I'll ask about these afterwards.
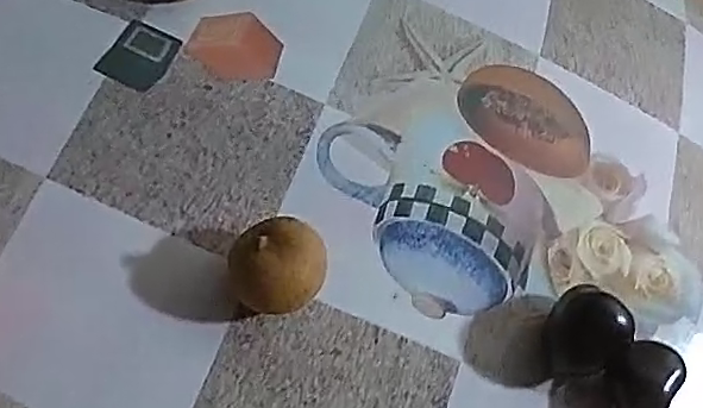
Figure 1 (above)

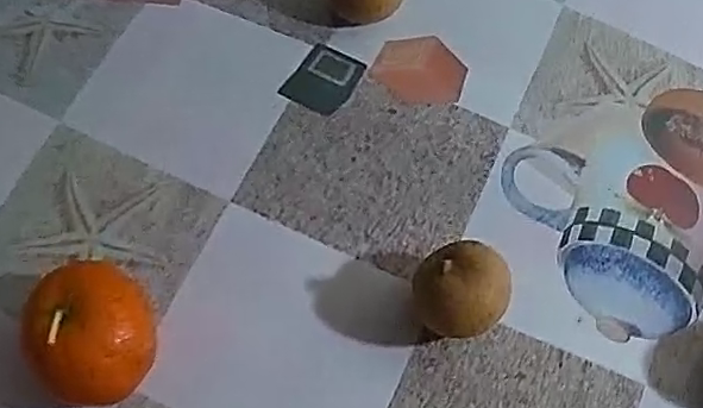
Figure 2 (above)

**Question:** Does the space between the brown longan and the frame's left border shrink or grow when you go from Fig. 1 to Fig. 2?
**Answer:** Grow

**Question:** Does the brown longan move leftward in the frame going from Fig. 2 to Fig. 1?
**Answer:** Yes

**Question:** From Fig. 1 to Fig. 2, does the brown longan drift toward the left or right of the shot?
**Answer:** Right

